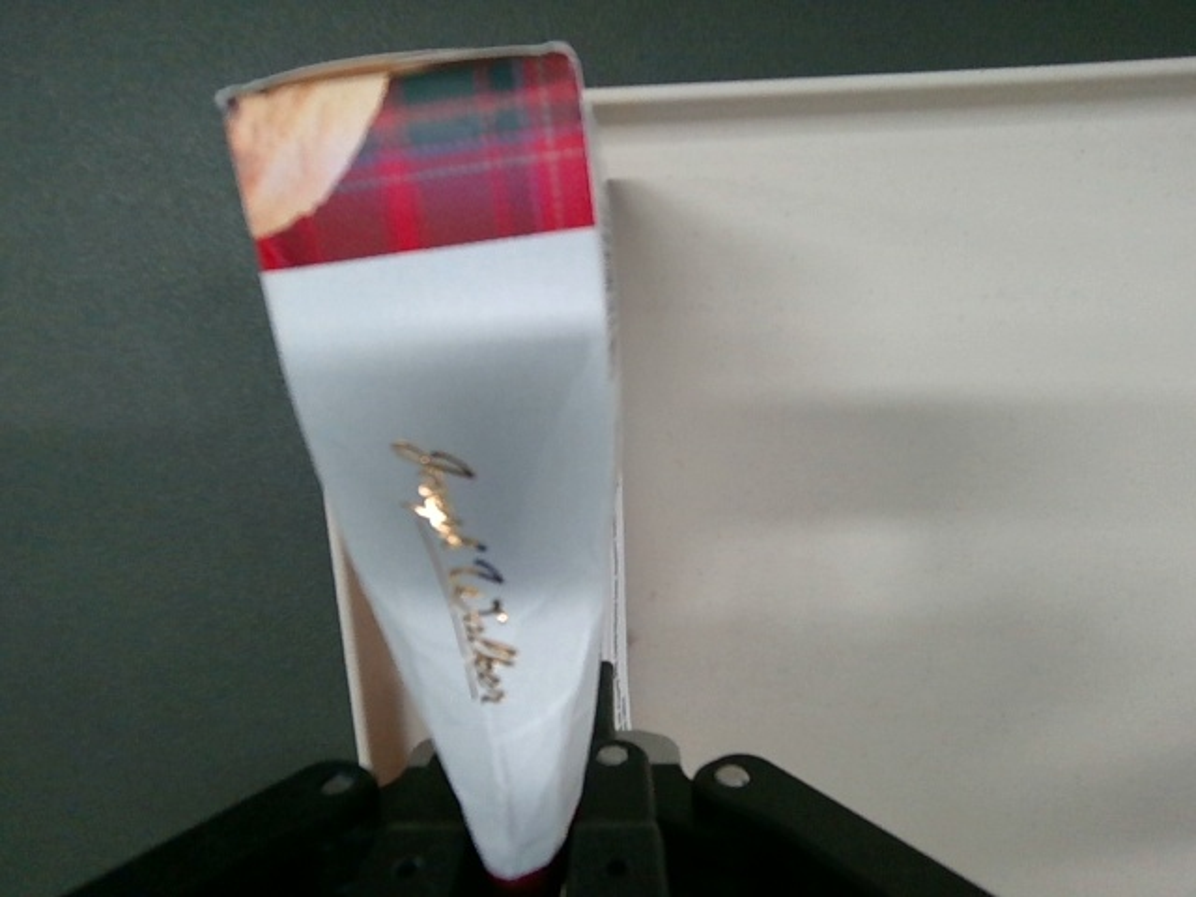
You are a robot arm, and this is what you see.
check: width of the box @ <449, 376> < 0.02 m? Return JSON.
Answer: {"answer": false}
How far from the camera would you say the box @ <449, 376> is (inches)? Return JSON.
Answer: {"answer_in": 3.3}
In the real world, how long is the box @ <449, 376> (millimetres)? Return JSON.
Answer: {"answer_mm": 96}
